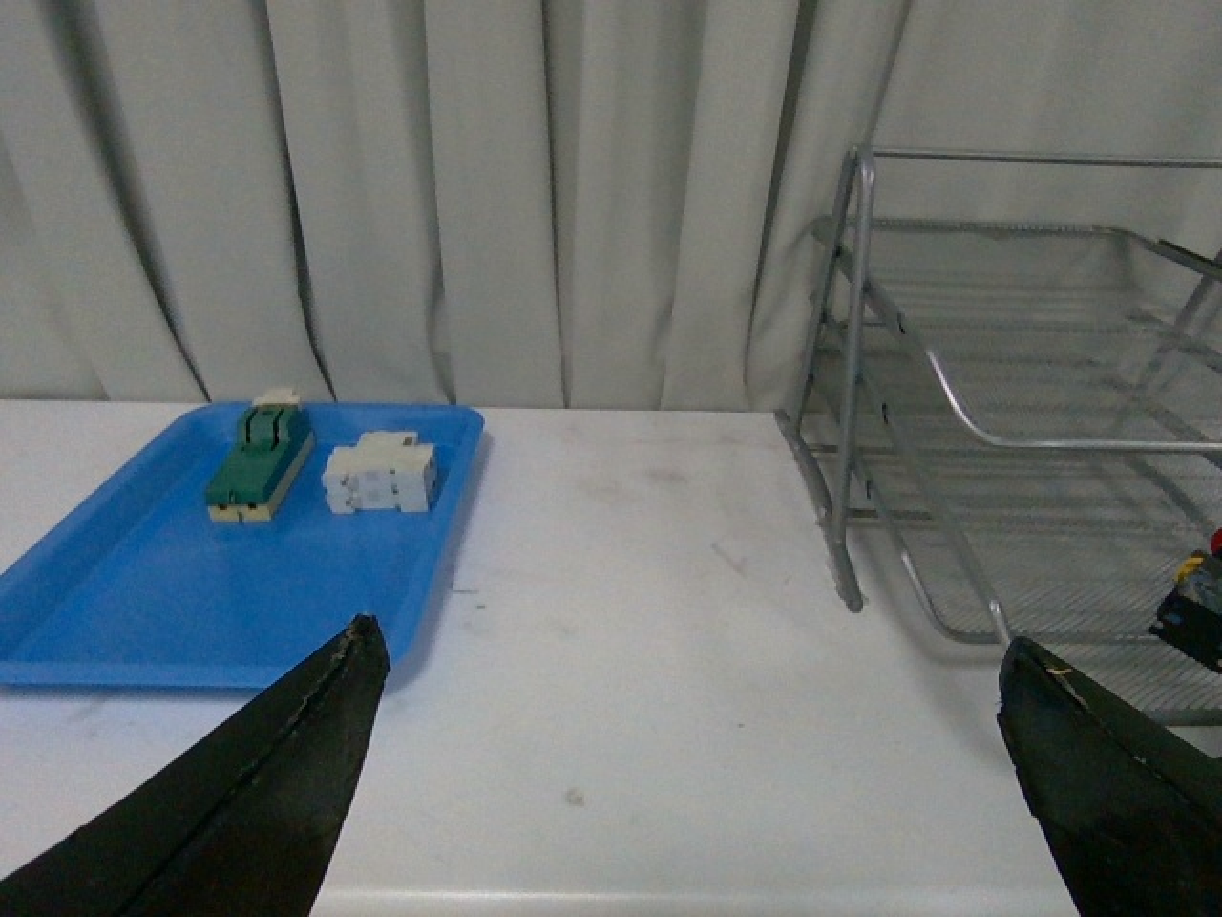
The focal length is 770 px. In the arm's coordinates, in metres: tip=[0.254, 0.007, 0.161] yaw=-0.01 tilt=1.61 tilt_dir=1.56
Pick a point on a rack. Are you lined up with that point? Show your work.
Rack: pixel (860, 383)
Where the gripper would land if lowered straight down: below the picture
Error right in the picture ≈ 0.163 m
Error up in the picture ≈ 0.400 m
Picture right, in the arm's axes = (cos(yaw), sin(yaw)) = (cos(-0.01), sin(-0.01)) = (1.000, -0.010)
Picture up, in the arm's axes = (-sin(yaw), cos(yaw)) = (0.010, 1.000)
Move = error right × picture right + error up × picture up = 0.163 × (1.000, -0.010) + 0.400 × (0.010, 1.000) = (0.167, 0.398) m
Target = tip + move = (0.254, 0.007) + (0.167, 0.398) = (0.421, 0.405) m
Length of the move = √(0.167² + 0.398²) = 0.432 m
Lined up (within 0.02 m)? 0.432 ≥ 0.02, so no
